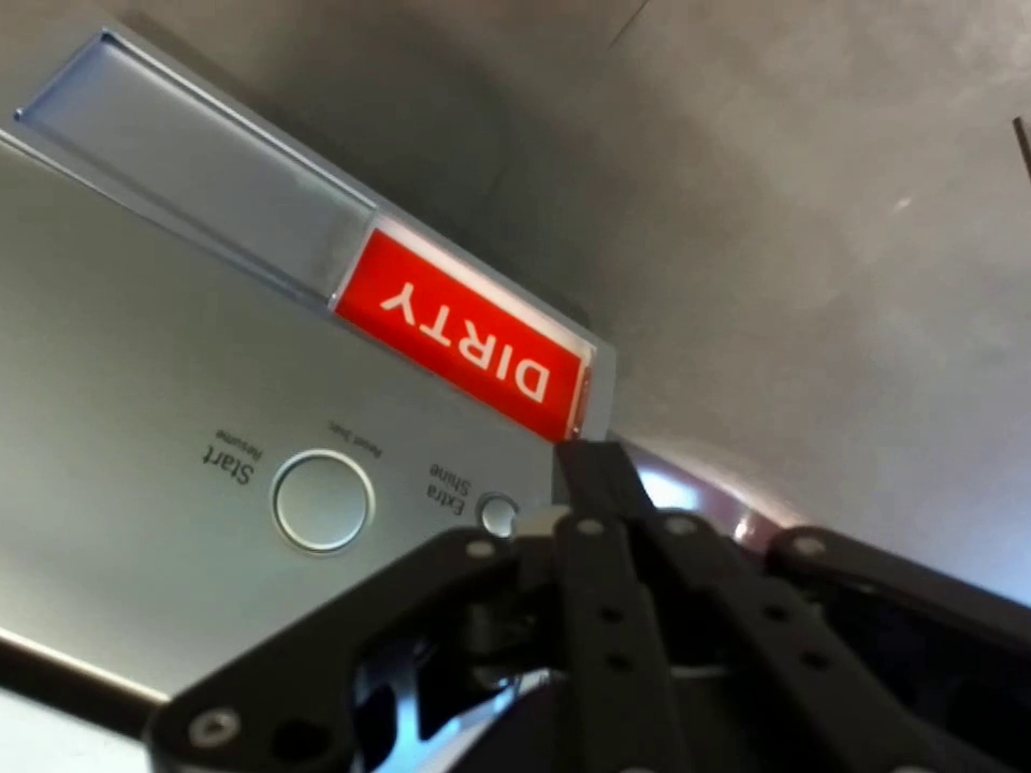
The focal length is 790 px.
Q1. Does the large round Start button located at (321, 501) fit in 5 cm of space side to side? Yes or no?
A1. Yes

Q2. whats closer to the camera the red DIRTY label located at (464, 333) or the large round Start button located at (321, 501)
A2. The large round Start button

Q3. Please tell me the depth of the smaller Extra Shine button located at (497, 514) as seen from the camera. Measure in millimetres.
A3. 194 mm

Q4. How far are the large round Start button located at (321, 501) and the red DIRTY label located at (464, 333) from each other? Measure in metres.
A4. 0.072 m

